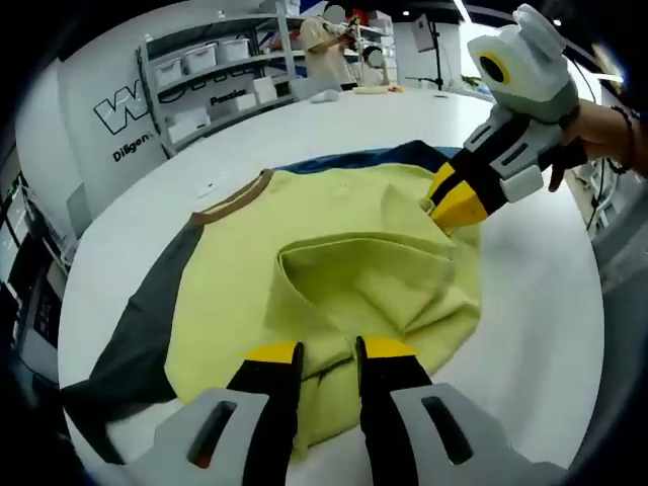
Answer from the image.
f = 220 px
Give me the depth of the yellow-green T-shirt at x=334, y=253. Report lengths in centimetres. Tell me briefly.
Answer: The depth is 12.1 cm.
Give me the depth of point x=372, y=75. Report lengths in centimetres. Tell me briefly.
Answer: The depth is 163.5 cm.
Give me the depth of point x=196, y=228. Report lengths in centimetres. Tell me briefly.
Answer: The depth is 22.8 cm.
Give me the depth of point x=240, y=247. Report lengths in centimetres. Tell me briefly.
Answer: The depth is 19.4 cm.
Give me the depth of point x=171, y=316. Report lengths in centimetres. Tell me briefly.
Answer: The depth is 14.4 cm.
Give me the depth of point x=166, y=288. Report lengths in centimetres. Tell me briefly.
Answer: The depth is 16.8 cm.
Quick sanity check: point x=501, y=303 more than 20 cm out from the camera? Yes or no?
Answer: No
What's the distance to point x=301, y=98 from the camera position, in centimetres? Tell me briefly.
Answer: About 106.5 cm from the camera.
